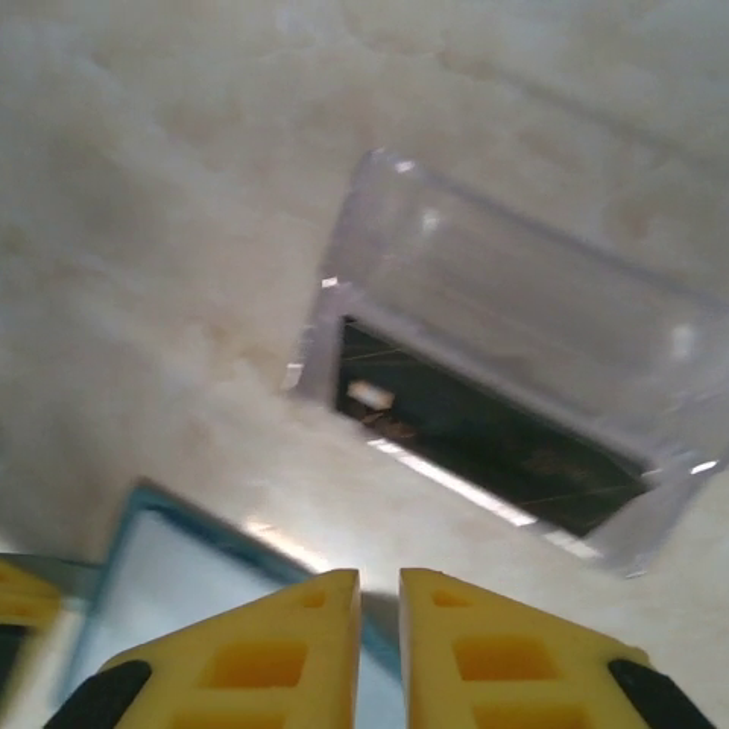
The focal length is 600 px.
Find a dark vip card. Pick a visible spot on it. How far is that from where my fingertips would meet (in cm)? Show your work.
Where the fingertips would meet: at (380, 596), depth ≈ 9.3 cm
Dark vip card: at (544, 470), depth ≈ 15.4 cm
Ahead = object depth - fingertip depth = 15.4 - 9.3 = 6.1 cm
Right of the fingertips ≈ 4.2 cm
Down from the fingertips ≈ -1.0 cm
Straight-line distance = √(ahead² + right² + down²) = √(6.1² + 4.2² + (-1.0)²) = 7.5 cm
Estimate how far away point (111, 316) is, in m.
0.225
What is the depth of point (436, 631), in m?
0.070
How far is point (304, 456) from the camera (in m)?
0.212
